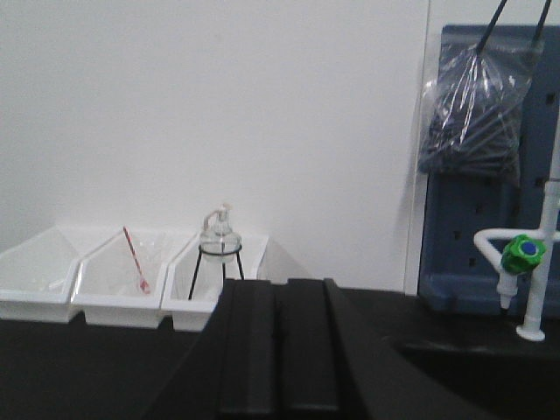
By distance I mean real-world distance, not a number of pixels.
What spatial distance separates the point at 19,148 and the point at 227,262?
0.53 meters

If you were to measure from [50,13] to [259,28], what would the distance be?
16.57 inches

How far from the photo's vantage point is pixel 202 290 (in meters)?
0.89

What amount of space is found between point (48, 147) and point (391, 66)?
73.1 centimetres

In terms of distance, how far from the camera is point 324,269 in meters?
0.95

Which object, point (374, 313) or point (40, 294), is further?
point (374, 313)

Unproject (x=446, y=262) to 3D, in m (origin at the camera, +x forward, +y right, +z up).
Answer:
(0.884, 0.339, -0.133)

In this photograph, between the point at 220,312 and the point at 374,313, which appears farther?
the point at 374,313

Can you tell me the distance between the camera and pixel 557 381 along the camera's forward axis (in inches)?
28.18

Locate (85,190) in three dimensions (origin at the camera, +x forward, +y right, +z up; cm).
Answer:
(95.2, -42.1, 1.6)

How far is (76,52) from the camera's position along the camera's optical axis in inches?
34.93

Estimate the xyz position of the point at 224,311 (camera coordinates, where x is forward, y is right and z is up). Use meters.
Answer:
(0.098, -0.012, -0.026)

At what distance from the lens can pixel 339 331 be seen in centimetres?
9.1

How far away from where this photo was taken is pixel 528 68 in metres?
0.79

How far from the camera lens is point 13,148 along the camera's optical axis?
94.3cm

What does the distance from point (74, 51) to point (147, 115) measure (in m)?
0.19

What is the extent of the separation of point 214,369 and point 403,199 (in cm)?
86.0

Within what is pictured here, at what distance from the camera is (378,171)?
0.89 m

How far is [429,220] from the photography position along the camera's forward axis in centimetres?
87.0

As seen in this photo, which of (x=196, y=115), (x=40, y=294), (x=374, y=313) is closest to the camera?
(x=40, y=294)

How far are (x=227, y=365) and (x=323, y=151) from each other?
0.82 metres

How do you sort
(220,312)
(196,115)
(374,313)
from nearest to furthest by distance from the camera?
(220,312)
(374,313)
(196,115)

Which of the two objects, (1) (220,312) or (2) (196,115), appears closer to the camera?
(1) (220,312)
